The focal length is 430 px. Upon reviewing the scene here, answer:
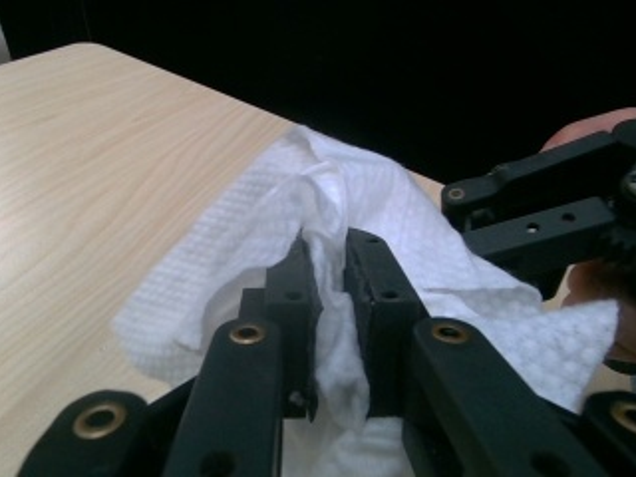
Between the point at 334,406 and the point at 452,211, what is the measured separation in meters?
0.09

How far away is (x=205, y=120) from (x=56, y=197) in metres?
0.17

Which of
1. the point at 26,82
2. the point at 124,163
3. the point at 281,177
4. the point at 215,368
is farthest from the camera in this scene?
the point at 26,82

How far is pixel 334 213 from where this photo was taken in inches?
4.19

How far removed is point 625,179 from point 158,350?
0.14m

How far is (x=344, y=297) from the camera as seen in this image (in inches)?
3.61

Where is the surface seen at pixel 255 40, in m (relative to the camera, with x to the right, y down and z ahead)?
(-0.130, -0.407, 0.877)

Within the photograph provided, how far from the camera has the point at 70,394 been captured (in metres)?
0.20

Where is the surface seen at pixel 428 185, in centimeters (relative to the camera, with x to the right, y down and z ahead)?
(10.1, -4.9, 41.0)

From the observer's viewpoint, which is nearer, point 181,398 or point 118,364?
point 181,398

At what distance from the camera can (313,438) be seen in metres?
0.08

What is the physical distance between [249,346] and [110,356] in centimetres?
18.9

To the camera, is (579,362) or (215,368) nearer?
(215,368)

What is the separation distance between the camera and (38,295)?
0.23 m

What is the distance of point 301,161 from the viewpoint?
0.12 m

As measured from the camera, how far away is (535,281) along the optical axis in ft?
0.49

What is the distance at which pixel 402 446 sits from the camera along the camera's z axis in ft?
0.26
